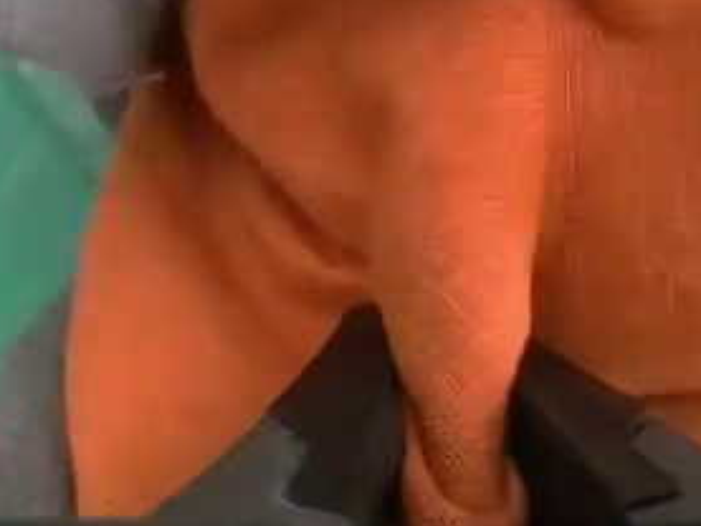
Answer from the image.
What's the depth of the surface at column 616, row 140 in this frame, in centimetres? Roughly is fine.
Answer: 9 centimetres
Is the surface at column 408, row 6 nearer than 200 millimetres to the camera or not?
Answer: yes
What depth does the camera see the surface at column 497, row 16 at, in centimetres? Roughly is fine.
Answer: 9 centimetres
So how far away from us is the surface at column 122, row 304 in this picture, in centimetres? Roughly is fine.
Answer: 12 centimetres
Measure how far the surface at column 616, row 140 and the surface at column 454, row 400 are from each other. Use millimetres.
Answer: 37 millimetres
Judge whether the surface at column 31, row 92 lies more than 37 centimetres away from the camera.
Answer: no
